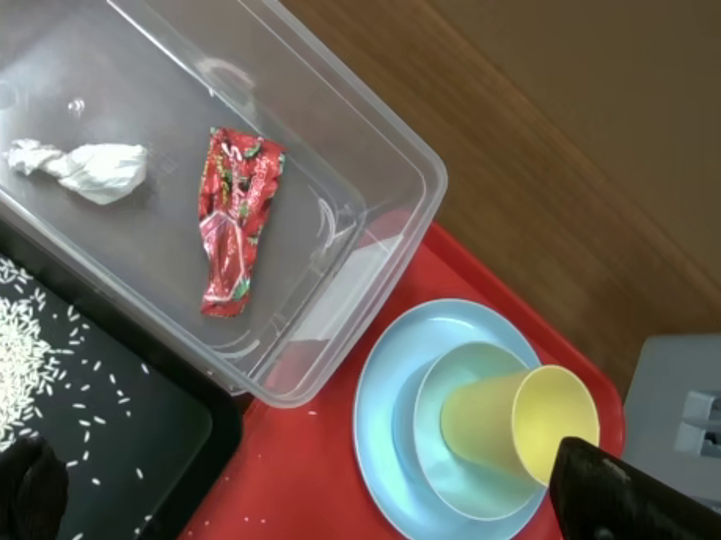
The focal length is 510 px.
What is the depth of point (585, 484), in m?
0.084
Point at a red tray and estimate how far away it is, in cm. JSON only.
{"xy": [288, 512], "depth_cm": 33.6}
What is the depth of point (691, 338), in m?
0.468
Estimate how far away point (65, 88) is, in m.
0.340
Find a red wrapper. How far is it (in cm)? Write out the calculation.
Location: (242, 167)
Edges: (198, 218), (261, 231)
Span in the image = √((261 - 198)² + (231 - 218)²) = 64 px
Real span ≈ 4.4 cm
Depth = focal length · real span / span in the image = 510 · 4.4 / 64 = 35.1 cm
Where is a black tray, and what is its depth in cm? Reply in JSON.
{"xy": [176, 438], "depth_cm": 31.9}
